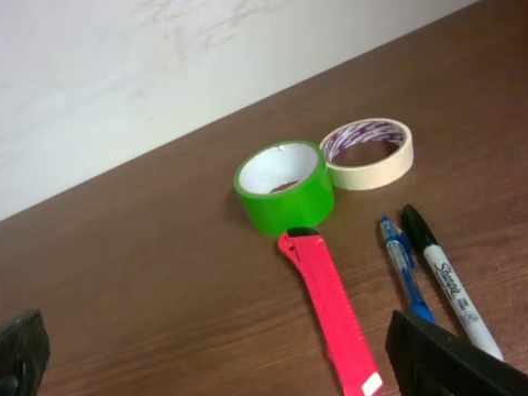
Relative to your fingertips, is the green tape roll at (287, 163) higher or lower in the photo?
higher
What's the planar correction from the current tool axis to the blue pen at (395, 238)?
13.6 centimetres to the right, then 7.4 centimetres down
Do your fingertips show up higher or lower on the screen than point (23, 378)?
higher
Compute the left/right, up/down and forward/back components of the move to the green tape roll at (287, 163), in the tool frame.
6.9 centimetres to the right, then 5.3 centimetres down, then 28.6 centimetres forward
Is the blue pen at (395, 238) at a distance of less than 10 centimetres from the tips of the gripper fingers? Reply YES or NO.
NO
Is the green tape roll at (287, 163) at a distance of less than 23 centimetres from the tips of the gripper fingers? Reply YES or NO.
NO
